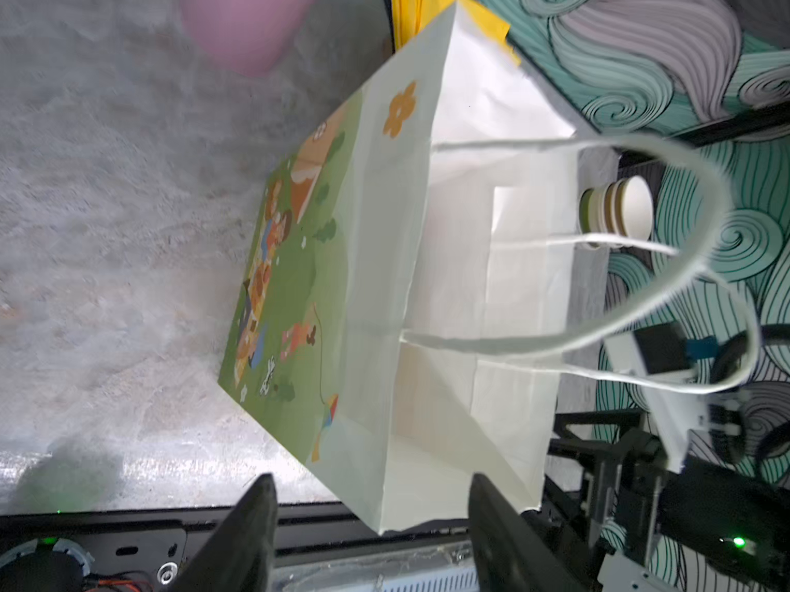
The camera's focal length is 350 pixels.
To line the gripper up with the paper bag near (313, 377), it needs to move 0.029m to the left.
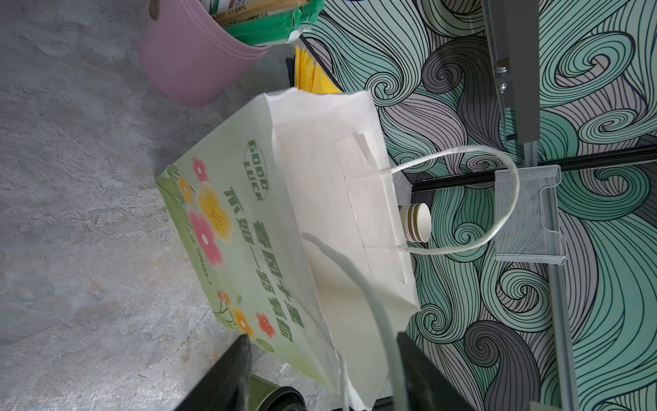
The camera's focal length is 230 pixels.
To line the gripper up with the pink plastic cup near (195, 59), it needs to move 0.137m to the left.
